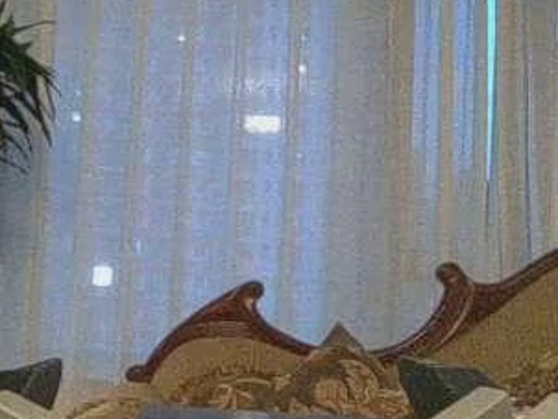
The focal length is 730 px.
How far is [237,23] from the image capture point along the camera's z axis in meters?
2.774

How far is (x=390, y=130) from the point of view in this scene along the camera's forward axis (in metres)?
2.794

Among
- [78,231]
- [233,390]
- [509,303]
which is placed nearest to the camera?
[233,390]

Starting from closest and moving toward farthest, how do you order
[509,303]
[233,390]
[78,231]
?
1. [233,390]
2. [509,303]
3. [78,231]

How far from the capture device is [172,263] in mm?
2731

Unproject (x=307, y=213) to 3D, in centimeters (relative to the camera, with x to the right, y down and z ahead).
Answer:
(10.2, 1.4, 276.7)

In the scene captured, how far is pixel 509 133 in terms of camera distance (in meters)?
2.828

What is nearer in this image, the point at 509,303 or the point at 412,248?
the point at 509,303

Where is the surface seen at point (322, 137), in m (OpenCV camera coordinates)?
(0.157, -0.271, 2.779)

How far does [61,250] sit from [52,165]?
327 millimetres

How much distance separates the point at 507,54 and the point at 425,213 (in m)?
0.676

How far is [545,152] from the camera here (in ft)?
9.306

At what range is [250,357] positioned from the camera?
2.008 meters

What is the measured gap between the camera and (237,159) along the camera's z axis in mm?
2760

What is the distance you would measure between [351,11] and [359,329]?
1193mm

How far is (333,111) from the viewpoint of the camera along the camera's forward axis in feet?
9.137

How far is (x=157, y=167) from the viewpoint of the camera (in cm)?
273.9

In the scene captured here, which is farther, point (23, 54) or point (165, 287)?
point (165, 287)

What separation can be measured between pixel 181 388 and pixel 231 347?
24.0 cm

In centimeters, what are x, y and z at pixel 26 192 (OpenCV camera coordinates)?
(-96.3, -6.3, 269.9)

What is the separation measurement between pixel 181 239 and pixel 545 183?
53.98 inches

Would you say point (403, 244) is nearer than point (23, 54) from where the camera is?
No

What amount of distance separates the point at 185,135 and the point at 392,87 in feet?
2.618
